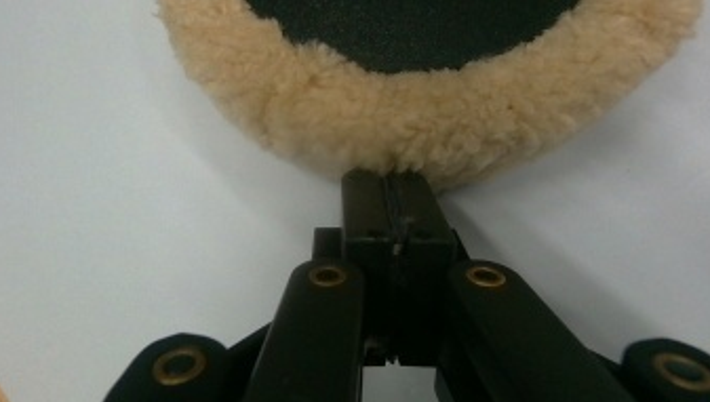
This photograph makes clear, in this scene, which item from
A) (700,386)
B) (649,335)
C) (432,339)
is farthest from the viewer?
(649,335)

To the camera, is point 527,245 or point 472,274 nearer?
point 472,274

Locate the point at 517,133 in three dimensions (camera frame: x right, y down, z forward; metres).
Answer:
(0.034, -0.014, 0.097)

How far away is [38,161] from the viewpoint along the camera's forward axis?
122 millimetres

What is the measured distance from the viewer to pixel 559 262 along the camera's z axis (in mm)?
111

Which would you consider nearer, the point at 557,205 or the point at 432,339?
the point at 432,339

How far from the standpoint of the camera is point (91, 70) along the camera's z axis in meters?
0.128

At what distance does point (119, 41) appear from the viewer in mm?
130

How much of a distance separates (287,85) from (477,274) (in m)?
0.059

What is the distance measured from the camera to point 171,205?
11.8 cm

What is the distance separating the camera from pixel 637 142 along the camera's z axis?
4.64 inches

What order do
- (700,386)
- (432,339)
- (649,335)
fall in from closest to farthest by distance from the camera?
(700,386) → (432,339) → (649,335)

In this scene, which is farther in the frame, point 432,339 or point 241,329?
point 241,329

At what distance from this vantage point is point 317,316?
6.2cm

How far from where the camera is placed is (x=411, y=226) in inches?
3.08

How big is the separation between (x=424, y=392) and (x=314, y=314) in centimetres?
5.1

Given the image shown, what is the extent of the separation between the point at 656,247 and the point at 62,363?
145 millimetres

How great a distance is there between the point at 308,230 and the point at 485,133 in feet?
0.154

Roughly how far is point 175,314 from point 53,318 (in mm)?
31

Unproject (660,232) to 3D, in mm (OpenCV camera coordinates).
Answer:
(72, 7, 112)

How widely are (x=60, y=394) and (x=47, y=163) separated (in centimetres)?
6.0

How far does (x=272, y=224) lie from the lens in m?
0.116

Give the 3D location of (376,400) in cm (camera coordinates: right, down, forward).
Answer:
(0.4, 4.3, 10.1)
